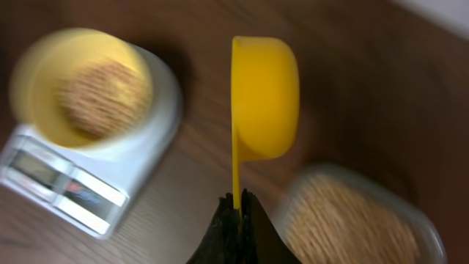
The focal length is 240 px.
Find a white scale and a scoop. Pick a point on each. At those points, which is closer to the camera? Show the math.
White scale: at (83, 186), depth ~ 27.6 cm
Scoop: at (264, 70), depth ~ 10.0 cm
Comparison: 10.0 < 27.6
Closer to the camera: scoop
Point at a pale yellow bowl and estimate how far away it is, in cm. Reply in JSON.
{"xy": [74, 48], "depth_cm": 24.5}
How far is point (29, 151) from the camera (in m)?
0.279
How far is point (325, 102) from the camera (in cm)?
32.6
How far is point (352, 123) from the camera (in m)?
0.324
